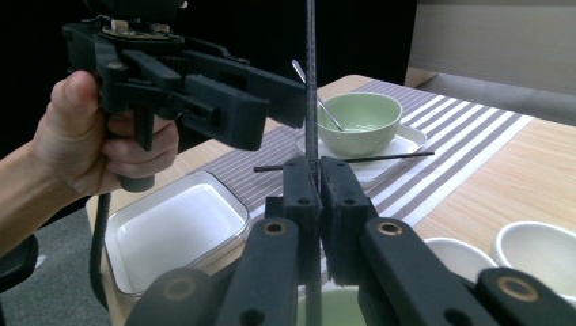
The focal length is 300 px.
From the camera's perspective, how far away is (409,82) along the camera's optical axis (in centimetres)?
195.7

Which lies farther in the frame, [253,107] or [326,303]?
[326,303]

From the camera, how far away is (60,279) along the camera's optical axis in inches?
46.04

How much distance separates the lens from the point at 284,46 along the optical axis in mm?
990

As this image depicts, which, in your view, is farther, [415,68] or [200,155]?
[415,68]

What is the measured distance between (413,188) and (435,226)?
0.062 metres

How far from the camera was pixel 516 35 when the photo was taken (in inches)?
51.82

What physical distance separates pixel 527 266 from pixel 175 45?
302 millimetres

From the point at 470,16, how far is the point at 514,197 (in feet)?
4.825

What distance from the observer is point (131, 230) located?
377 mm

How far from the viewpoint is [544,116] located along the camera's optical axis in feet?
4.847

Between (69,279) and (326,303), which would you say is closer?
(326,303)

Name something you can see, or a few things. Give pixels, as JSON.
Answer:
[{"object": "chopstick", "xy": [311, 82]}]

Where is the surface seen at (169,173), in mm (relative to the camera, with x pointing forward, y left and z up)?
(483, 194, -18)

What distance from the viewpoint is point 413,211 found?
0.335m

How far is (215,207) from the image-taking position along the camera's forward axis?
38.8cm

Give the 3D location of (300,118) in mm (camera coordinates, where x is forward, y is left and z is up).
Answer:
(166, -8, 24)

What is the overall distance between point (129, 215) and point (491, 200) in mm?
444
